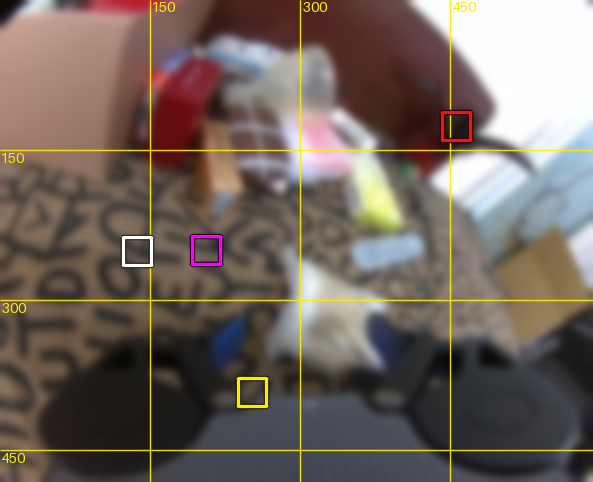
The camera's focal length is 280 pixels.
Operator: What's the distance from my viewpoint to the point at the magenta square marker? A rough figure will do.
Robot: 18 cm
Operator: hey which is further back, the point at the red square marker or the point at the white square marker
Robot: The point at the red square marker
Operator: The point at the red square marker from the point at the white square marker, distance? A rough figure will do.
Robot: 46 cm
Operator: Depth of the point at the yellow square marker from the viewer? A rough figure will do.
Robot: 15 cm
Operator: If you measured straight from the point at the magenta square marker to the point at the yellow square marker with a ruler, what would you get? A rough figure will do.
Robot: 10 cm
